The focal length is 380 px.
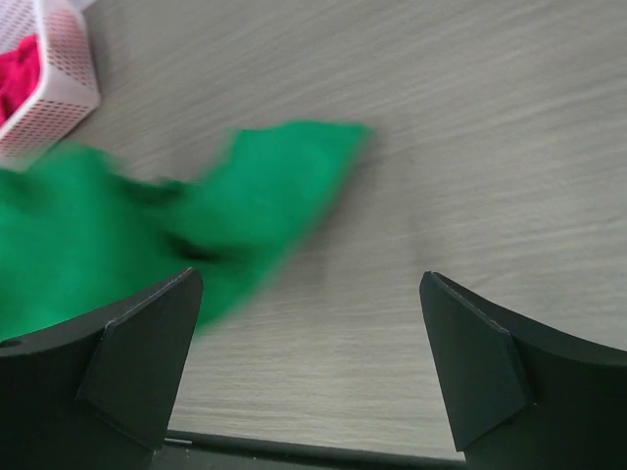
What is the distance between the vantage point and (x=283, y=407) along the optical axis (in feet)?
1.36

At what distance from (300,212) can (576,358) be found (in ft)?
1.01

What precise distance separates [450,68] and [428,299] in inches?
11.40

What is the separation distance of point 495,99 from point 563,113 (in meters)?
0.05

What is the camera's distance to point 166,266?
0.32m

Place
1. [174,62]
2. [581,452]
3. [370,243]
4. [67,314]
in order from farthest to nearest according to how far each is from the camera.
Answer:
[174,62] → [370,243] → [67,314] → [581,452]

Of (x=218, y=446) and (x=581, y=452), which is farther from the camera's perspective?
(x=218, y=446)

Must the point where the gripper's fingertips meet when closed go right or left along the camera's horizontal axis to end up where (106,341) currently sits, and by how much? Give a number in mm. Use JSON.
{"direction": "left", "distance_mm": 43}

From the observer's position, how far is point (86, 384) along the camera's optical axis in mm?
77

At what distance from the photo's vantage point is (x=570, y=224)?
11.73 inches

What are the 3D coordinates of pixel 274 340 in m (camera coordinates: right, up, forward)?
(-0.045, -0.117, 0.426)

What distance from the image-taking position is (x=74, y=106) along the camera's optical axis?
0.59 metres

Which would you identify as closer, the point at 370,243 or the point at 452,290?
the point at 452,290

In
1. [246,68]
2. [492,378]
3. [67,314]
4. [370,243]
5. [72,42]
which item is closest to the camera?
[492,378]

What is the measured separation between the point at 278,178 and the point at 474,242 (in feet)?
0.61

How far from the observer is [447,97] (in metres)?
0.35

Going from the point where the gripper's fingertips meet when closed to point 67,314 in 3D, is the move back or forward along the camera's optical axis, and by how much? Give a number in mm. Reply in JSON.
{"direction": "forward", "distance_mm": 124}

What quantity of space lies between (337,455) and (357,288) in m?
0.17

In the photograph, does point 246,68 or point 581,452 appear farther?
point 246,68

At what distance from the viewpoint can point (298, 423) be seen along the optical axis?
405mm

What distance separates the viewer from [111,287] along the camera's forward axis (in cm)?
28.2

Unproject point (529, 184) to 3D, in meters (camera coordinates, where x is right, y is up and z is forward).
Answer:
(0.177, 0.041, 0.314)

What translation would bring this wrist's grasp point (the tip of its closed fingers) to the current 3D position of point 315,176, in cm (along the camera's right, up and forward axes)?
(0.4, 7.2, 21.2)

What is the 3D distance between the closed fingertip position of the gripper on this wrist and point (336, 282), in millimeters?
248

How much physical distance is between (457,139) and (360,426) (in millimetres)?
287

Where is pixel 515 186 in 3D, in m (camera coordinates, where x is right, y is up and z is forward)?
(0.168, 0.040, 0.319)

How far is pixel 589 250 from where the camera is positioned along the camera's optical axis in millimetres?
291
